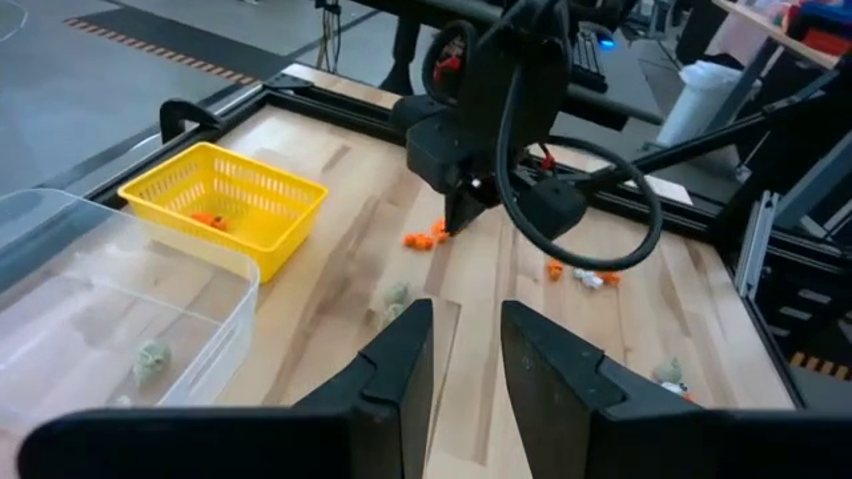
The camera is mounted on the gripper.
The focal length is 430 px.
teleop check: sideways distance from claw to the yellow bin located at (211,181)?
A. right: 25.1 centimetres
B. left: 25.1 centimetres

B

What's the remaining forward stroke to the yellow bin?
A. 36.6 centimetres
B. 11.1 centimetres
C. 20.1 centimetres

A

